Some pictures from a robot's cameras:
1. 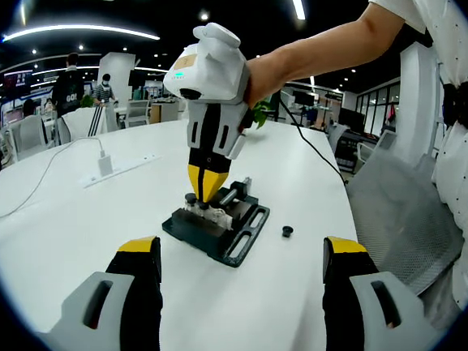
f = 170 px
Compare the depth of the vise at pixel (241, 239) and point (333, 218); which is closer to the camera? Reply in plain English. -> Of the vise at pixel (241, 239) and point (333, 218), the lower depth value goes to the vise at pixel (241, 239).
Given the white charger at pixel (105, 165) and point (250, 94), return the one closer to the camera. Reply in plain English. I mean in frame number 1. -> Comparing the white charger at pixel (105, 165) with point (250, 94), the nearer to the camera is point (250, 94).
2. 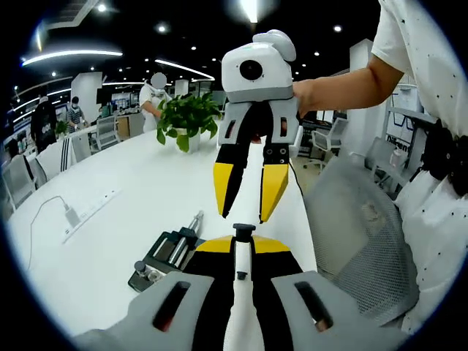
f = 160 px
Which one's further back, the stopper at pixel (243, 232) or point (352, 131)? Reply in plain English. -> Of the pair the stopper at pixel (243, 232) and point (352, 131), the one farther out is point (352, 131).
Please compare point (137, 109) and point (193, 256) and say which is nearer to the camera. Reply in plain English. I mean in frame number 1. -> From the camera's viewpoint, the closer of point (137, 109) and point (193, 256) is point (193, 256).
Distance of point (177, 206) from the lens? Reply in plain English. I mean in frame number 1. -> Relative to the camera, point (177, 206) sits at a depth of 312 mm.
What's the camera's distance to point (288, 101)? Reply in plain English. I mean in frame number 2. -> The scene depth at point (288, 101) is 150 mm.
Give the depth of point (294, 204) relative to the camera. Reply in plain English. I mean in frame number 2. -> The camera is separated from point (294, 204) by 419 mm.
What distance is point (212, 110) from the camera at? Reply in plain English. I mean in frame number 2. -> Looking through the camera, point (212, 110) is about 711 mm away.
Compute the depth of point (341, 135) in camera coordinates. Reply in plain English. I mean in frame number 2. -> The camera sees point (341, 135) at a depth of 2079 mm.
